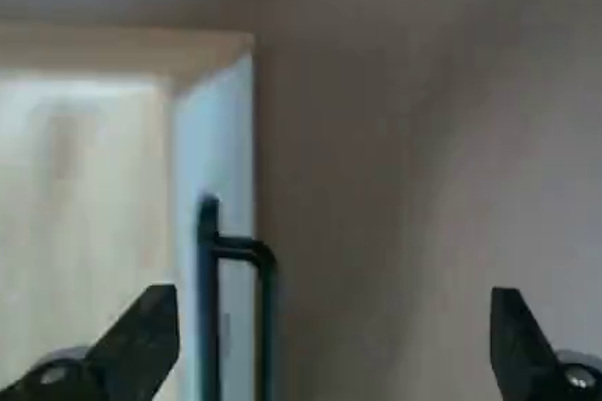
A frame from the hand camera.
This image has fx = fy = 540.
> Please tell me if, in the camera image, the end effector must shift up or down to be aimed at the thin dark loop handle.
Down
> What is the distance between the camera and the thin dark loop handle in cm?
23.8 cm
> How much lateral travel brings the tool tip in line with the thin dark loop handle in cm?
6.2 cm to the left
